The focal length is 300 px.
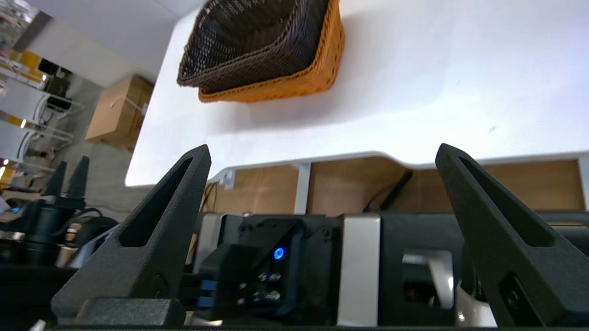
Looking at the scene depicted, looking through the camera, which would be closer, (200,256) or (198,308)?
(198,308)

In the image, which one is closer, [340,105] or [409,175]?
[340,105]

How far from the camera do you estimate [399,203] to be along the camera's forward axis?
0.965 m

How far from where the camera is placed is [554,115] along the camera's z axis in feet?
1.083

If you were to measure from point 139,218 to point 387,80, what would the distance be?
457mm

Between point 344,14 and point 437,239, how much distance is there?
1.516 feet

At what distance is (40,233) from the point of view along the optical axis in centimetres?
47.9

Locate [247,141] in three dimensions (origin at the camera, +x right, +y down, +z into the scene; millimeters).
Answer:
(-99, -54, 622)

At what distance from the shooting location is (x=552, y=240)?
80 mm

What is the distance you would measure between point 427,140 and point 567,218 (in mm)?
170

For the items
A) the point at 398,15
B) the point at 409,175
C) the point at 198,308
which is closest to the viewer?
the point at 198,308

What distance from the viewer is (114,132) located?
58.89 inches

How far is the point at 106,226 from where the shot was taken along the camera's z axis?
1.768 ft

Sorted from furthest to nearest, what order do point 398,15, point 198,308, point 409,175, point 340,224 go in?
point 409,175, point 398,15, point 340,224, point 198,308

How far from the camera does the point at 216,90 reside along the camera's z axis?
21.83 inches

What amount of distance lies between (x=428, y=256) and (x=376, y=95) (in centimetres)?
26.5

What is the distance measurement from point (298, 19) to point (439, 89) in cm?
22.1

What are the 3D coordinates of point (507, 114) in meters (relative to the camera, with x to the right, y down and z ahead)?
(0.258, -0.064, 0.358)

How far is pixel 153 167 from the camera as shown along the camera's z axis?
82.5cm

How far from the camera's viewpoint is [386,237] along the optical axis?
343 millimetres

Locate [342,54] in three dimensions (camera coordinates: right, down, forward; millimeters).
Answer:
(86, -205, 541)
